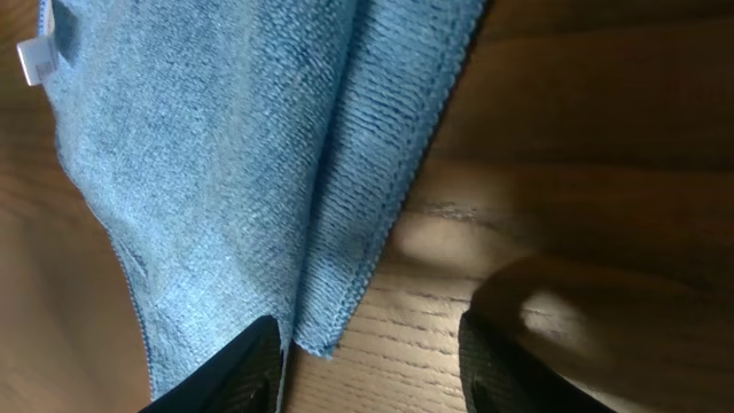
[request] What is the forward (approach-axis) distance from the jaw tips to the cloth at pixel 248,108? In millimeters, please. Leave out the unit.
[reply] 21
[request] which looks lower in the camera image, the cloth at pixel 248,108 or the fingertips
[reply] the fingertips
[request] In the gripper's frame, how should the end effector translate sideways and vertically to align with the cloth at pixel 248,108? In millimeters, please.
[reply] left by 28 and up by 55
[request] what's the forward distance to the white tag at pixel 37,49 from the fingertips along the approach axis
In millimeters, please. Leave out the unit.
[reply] 101
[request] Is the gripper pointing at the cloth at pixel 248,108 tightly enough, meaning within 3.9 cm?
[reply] no
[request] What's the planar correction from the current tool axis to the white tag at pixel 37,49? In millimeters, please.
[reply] left by 143 and up by 66
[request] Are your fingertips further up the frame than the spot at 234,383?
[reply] yes
